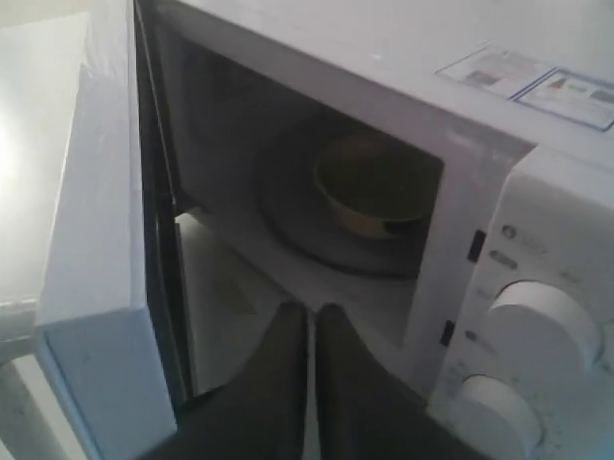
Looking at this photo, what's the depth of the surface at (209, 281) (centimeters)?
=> Around 49.7 cm.
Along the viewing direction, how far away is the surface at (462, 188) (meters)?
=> Around 0.225 m.
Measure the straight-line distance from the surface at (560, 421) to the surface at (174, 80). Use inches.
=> Around 13.4 in.
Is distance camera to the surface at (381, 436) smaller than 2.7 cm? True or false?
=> False.
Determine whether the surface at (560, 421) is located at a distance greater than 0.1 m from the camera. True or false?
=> True.
